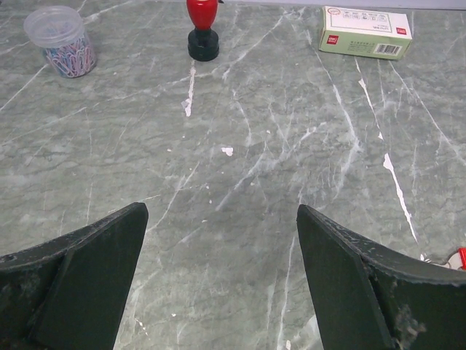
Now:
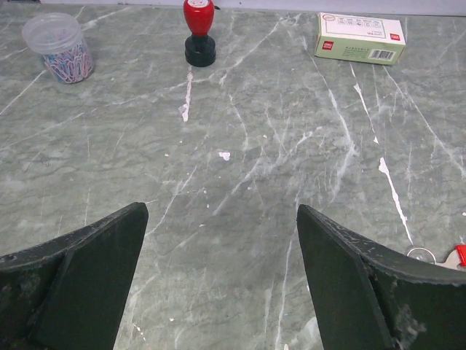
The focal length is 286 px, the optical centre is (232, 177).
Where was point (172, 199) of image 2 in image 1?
[175, 194]
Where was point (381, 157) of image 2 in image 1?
[386, 154]
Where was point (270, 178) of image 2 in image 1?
[273, 174]
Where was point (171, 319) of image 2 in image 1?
[173, 315]
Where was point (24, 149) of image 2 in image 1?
[26, 144]
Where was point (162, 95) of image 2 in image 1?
[165, 89]
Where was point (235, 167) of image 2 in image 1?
[238, 162]
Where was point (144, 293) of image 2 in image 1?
[146, 288]
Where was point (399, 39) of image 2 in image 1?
[405, 33]
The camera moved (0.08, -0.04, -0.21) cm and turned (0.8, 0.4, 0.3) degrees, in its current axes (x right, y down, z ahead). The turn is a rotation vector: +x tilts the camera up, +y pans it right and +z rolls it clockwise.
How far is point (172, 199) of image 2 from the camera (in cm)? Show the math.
Same point in image 1: (175, 194)
Lens distortion: small
Corrected for the turn = (175, 194) rotated by (-0.8, -0.4, -0.3) degrees = (173, 198)
Parallax in x = 173 − 172 = 1 px, too small to triangulate
Depth by eye ≈ 28.4 cm
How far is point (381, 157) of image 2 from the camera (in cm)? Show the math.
Same point in image 1: (386, 154)
Lens distortion: small
Corrected for the turn = (386, 154) rotated by (-0.8, -0.4, -0.3) degrees = (383, 157)
Parallax in x = 383 − 381 = 2 px, too small to triangulate
Depth by eye ≈ 32.4 cm
